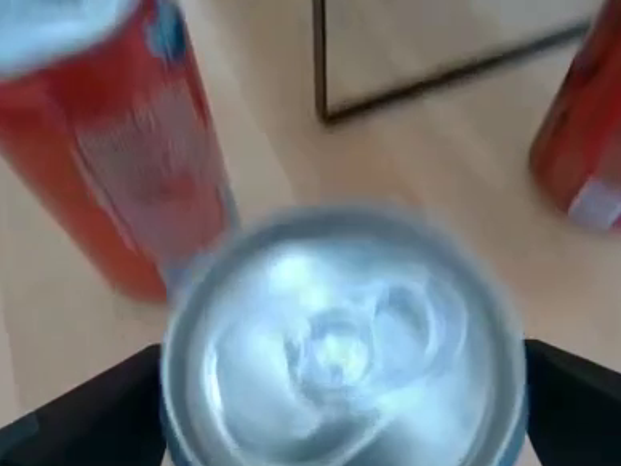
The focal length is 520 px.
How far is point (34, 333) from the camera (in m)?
0.219
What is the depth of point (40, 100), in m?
0.122
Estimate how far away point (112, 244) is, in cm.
17.4
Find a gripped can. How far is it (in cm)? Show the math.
Pixel: (346, 367)
Endpoints: (164, 390), (525, 390)
Size in pixels = 525 - 164 = 361 px
Physical size ≈ 6.2 cm
Depth = focal length × physical size / size in pixels = 520 × 6.2 / 361 = 8.9 cm
